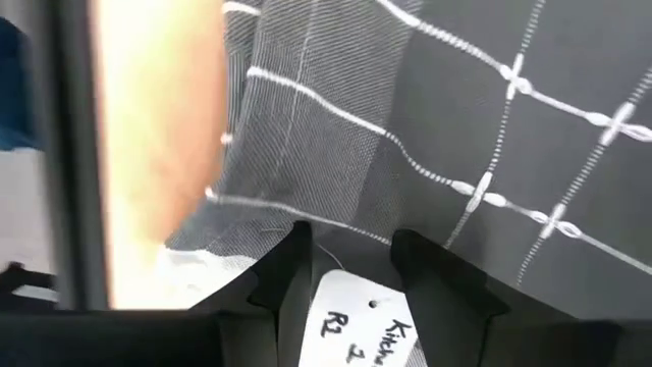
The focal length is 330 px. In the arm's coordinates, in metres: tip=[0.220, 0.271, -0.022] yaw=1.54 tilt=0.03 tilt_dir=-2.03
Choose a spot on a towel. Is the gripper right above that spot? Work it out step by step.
Towel: at (336, 229)
Spot straight below the gripper: (359, 240)
Error right in the picture ~ -0.007 m
Error up in the picture ~ 0.006 m
Picture right, in the arm's axes = (cos(yaw), sin(yaw)) = (cos(1.54), sin(1.54)) = (0.031, 1.000)
Picture up, in the arm's axes = (-sin(yaw), cos(yaw)) = (-1.000, 0.031)
Move = error right * picture right + error up * picture up = -0.007 * (0.031, 1.000) + 0.006 * (-1.000, 0.031) = (-0.006, -0.007) m
New position = tip + move = (0.220, 0.271) + (-0.006, -0.007) = (0.214, 0.264) m
Length of the move = sqrt((-0.006)**2 + (-0.007)**2) = 0.009 m
Lined up (within 0.02 m)? 0.009 < 0.02, so yes
